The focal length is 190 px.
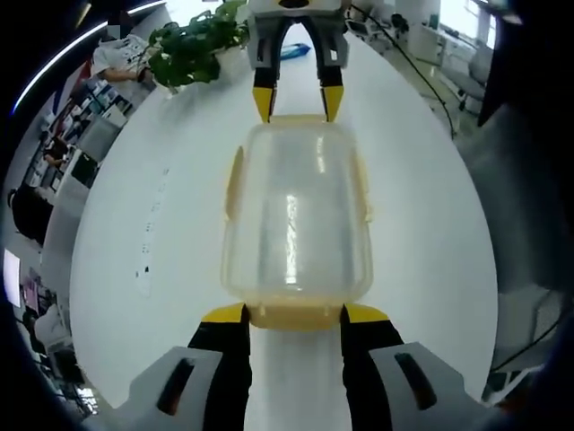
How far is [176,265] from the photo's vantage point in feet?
0.810

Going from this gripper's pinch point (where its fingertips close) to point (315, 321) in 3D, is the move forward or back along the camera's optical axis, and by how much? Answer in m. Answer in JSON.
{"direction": "back", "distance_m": 0.020}

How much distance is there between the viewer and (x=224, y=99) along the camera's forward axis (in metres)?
0.417

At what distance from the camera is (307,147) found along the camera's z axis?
21.6cm

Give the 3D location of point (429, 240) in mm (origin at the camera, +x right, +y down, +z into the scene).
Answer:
(183, 33, 207)

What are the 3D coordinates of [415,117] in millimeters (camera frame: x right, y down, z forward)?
(257, -207, 298)

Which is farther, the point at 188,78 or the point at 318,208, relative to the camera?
the point at 188,78

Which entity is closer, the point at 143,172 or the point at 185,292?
the point at 185,292

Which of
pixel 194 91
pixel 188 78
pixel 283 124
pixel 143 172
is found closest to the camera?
pixel 283 124

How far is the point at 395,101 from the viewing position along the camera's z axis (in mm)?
326

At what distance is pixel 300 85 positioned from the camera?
1.268 ft

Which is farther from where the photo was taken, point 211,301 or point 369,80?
point 369,80

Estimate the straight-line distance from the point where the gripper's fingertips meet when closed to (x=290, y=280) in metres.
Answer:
0.066

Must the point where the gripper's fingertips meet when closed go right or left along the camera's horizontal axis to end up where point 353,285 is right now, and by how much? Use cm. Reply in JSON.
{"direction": "right", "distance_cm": 6.7}

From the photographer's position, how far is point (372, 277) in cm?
19.8

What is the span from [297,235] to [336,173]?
0.276 feet

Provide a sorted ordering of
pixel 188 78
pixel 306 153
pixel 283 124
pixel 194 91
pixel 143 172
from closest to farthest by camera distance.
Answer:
pixel 283 124, pixel 306 153, pixel 143 172, pixel 188 78, pixel 194 91

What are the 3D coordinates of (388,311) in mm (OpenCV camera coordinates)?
(113, 113, 184)

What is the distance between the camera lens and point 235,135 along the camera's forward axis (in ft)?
1.109

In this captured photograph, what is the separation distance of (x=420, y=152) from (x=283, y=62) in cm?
51.4

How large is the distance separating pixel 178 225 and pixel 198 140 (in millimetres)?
199

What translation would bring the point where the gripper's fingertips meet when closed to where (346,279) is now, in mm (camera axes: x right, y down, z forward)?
(58, 16, 61)

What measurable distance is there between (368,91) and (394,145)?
0.185 meters

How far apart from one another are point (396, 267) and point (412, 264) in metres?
0.023

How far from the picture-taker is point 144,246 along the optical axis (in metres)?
0.271

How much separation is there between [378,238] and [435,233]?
91 millimetres

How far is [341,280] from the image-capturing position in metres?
0.185
